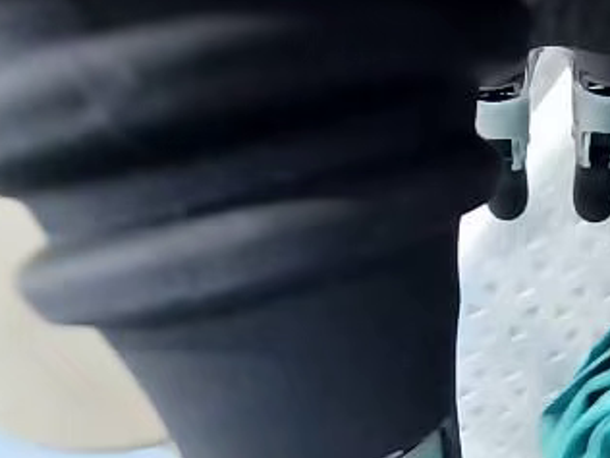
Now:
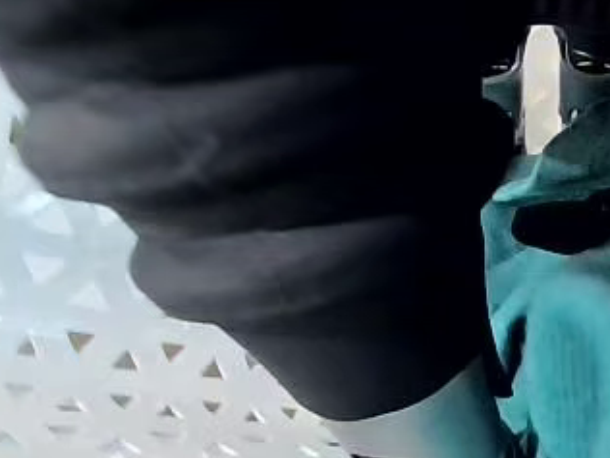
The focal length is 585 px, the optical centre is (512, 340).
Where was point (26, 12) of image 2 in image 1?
on the gripper
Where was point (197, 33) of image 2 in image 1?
on the gripper
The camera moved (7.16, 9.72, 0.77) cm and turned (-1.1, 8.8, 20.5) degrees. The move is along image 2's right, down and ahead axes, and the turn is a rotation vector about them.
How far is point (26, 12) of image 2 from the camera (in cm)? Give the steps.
In image 1: it moves with the camera, so can't triangulate
Estimated depth ≈ 4.4 cm
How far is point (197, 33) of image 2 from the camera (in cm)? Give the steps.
In image 1: it moves with the camera, so can't triangulate
Estimated depth ≈ 4.7 cm
